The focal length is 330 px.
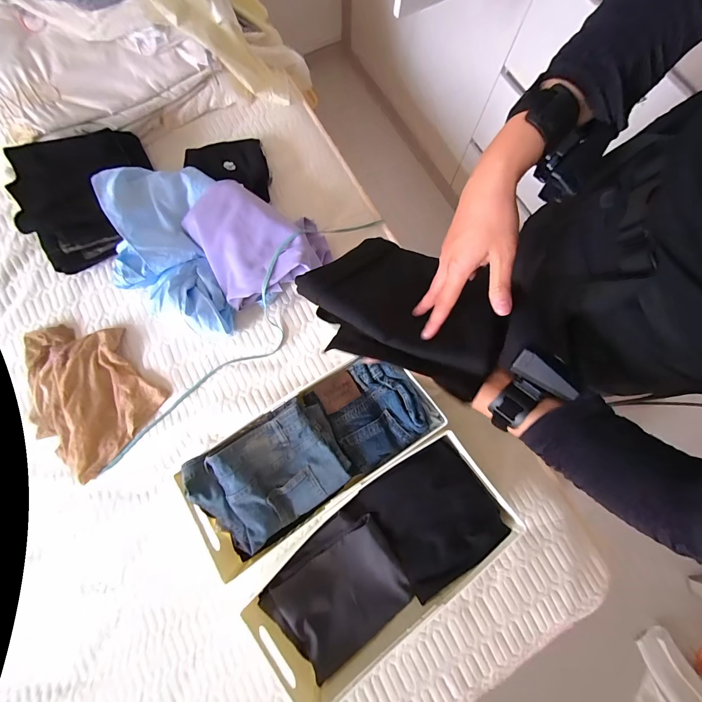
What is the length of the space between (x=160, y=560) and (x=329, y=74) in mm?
2030

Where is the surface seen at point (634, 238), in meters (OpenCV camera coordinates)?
(0.258, -0.103, 0.298)

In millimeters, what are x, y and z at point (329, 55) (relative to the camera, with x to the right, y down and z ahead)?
(-103, -1387, 1537)

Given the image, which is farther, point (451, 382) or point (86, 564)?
point (86, 564)

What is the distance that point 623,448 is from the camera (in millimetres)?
308

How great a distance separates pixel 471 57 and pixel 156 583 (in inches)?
66.65

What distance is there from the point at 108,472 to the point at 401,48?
1437 millimetres

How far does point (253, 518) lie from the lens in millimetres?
535

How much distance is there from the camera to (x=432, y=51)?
3.468ft

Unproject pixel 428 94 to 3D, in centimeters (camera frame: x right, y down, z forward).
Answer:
(28.6, -95.2, 121.5)

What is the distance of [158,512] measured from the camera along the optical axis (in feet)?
2.211

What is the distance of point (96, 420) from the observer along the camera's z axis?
0.670 m

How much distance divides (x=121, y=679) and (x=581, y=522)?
0.931 metres

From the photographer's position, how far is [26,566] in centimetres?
64.9

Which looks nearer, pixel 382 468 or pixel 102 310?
pixel 382 468

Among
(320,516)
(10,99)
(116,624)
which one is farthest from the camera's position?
(10,99)

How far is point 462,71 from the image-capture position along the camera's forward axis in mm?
1136

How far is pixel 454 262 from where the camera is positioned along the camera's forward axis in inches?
12.84

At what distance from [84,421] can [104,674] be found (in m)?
0.463

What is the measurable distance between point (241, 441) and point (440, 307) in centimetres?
40.8

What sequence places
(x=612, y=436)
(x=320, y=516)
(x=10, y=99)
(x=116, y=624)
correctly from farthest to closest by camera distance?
1. (x=10, y=99)
2. (x=116, y=624)
3. (x=320, y=516)
4. (x=612, y=436)

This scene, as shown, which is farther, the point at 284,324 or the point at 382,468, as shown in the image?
the point at 284,324

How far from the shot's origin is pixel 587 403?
33.6cm
